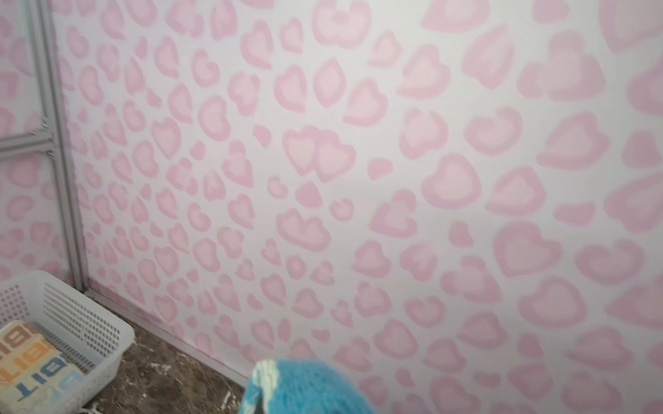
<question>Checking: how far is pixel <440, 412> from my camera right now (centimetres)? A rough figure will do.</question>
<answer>59</answer>
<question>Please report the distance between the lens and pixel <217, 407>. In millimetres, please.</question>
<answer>641</answer>
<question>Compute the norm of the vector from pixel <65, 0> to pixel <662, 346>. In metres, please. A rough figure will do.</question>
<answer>1.04</answer>
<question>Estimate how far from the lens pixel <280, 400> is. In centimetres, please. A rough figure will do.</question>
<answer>7</answer>
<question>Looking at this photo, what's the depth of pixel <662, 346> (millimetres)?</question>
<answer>459</answer>
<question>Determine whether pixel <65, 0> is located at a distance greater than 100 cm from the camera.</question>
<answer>no</answer>
